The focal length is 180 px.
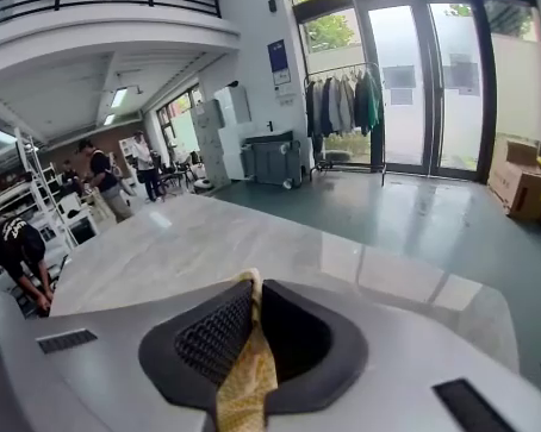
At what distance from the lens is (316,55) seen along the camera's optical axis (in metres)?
1.989

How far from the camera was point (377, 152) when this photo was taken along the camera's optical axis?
2.255 m

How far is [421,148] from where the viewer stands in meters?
1.924

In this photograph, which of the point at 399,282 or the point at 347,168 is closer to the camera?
the point at 399,282

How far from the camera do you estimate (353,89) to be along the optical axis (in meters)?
1.769

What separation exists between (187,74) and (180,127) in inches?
68.10

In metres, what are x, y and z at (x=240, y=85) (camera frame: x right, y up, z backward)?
(-0.508, 2.268, -2.598)

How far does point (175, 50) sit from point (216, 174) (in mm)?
2480

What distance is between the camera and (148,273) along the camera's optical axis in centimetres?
38.8

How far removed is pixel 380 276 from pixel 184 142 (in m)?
5.508

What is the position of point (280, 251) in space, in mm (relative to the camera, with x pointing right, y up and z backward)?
(23, -81, -408)

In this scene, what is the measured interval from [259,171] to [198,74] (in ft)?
8.700

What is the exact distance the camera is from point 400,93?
171.5 cm

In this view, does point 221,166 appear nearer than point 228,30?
No

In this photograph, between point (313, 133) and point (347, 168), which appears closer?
point (313, 133)

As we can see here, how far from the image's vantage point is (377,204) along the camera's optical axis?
5.786 ft

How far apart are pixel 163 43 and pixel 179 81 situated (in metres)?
2.118

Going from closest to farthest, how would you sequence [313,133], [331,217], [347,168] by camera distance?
[331,217], [313,133], [347,168]

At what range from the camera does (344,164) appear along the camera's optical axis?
2.681m

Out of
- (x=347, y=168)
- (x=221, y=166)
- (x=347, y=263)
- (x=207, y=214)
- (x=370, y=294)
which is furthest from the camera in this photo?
(x=221, y=166)

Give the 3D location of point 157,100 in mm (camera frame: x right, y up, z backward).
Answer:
(-3163, 3189, -3855)

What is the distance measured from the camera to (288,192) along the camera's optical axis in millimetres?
2393

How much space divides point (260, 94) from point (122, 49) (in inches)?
82.75
